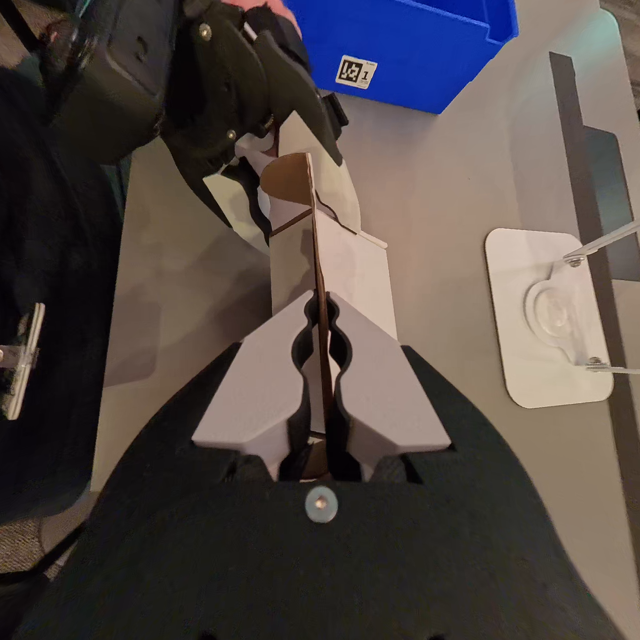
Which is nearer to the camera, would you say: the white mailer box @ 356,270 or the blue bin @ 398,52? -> The white mailer box
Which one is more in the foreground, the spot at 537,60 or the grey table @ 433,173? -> The grey table @ 433,173
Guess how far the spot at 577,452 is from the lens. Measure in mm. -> 325 millimetres
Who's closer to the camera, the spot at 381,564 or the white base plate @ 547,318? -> The spot at 381,564
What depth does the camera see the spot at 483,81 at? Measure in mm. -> 394 millimetres
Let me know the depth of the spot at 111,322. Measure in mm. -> 237 millimetres
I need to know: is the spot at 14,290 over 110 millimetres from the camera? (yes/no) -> Yes
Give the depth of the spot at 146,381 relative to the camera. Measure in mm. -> 235 millimetres
